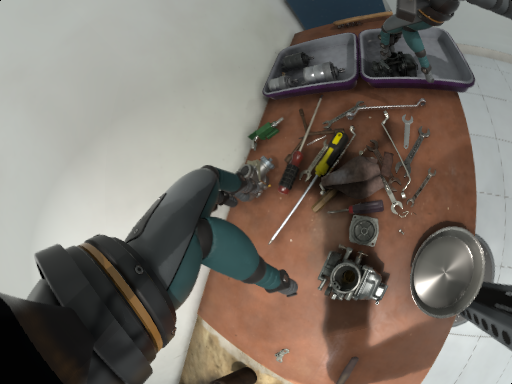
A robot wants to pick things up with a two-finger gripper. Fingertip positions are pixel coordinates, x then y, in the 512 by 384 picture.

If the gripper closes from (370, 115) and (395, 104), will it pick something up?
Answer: Yes

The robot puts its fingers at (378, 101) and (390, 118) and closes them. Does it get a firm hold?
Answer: No

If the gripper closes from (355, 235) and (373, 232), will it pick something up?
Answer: No

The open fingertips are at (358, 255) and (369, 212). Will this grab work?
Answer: No

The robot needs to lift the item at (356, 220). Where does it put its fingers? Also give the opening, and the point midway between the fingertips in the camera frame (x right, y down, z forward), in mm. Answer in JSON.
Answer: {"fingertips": [[345, 229], [383, 233]], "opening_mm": 79, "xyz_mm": [207, 75, 322]}

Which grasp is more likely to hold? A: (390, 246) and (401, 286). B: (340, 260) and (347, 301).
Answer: B

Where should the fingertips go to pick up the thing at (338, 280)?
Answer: [[354, 304], [366, 258]]

